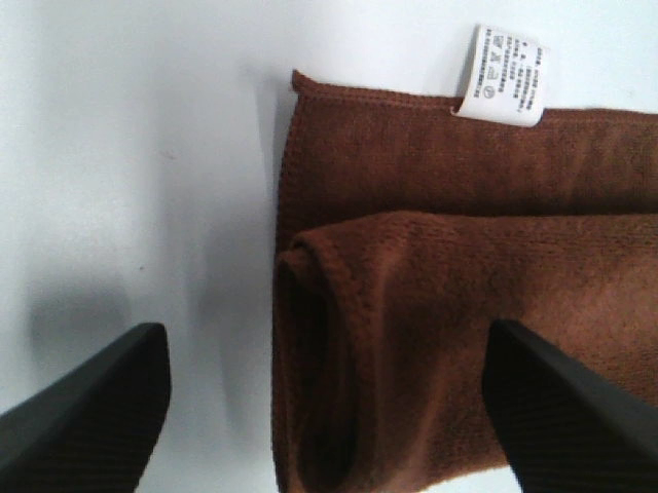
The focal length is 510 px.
Determine if the end effector, advanced 2.6 centimetres along its pointing direction, would still be short of the towel at (x=430, y=225).
A: No
B: Yes
Answer: A
What's the gripper-frame vertical offset between the gripper's line and the towel at (x=430, y=225)?
A: up 2.8 centimetres
B: down 2.8 centimetres
Answer: A
Does the towel at (x=430, y=225) lie left or right of the jaws?
A: right
B: left
Answer: A
